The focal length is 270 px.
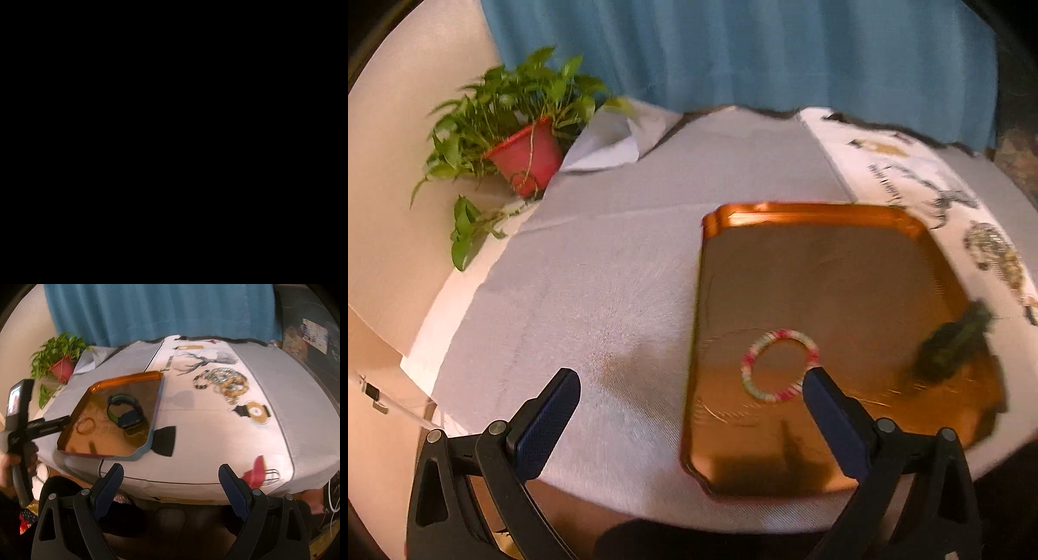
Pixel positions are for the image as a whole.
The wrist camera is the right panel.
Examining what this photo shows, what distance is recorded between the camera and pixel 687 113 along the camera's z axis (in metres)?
0.512

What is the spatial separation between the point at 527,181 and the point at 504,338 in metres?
0.330

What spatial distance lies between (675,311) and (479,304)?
288 millimetres

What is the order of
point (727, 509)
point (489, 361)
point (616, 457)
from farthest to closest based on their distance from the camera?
point (489, 361) → point (616, 457) → point (727, 509)

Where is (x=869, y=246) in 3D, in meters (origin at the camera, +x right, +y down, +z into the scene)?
(0.175, -0.045, 0.217)

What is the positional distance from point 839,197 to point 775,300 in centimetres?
18.2

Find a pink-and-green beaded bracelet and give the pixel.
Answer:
[779,365]

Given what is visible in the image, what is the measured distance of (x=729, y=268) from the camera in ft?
0.761

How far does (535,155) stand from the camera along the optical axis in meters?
0.374

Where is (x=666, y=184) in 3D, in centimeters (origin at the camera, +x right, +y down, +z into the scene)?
(-3.4, -15.3, 35.4)

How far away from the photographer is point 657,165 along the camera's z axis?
16.07 inches

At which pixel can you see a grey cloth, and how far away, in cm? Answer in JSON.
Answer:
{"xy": [590, 268], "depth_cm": 27.2}

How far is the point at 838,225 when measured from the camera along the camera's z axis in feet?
0.792

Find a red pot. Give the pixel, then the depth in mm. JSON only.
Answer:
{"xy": [521, 147], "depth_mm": 343}

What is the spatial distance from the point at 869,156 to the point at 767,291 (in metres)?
0.353

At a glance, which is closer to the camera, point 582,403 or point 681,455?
point 681,455

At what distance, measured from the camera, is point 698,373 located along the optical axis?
177 mm

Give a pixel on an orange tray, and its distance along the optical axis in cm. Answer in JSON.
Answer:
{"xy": [818, 213], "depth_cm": 24.8}

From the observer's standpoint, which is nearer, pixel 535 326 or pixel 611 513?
pixel 611 513

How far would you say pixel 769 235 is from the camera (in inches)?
9.86

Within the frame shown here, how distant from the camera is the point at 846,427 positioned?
6.7 cm

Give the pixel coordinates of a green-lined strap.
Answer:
(952, 345)
